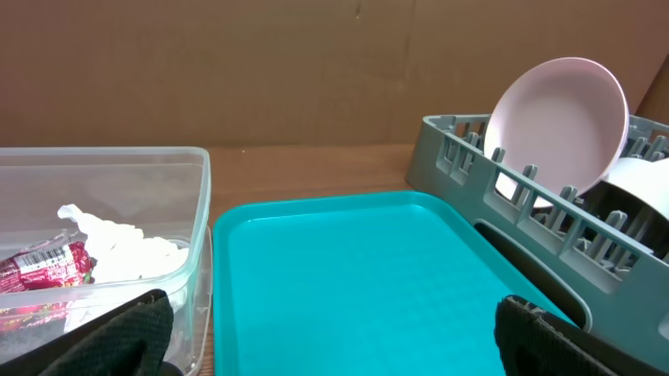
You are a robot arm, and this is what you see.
Which is closest to the camera between the spot at [577, 99] and the spot at [329, 100]?
A. the spot at [577, 99]
B. the spot at [329, 100]

A

Is the spot at [638, 266] less than 200 millimeters out from the lens?
A. No
B. Yes

A

Looking at this photo, what's the depth of the spot at [465, 191]?
A. 988 millimeters
B. 280 millimeters
C. 649 millimeters
D. 426 millimeters

D

Find the distance between the spot at [619, 37] and the camera.
A. 694 millimeters
B. 1219 millimeters

A

please estimate depth for the spot at [477, 116]
A. 547 millimeters
B. 328 millimeters

A

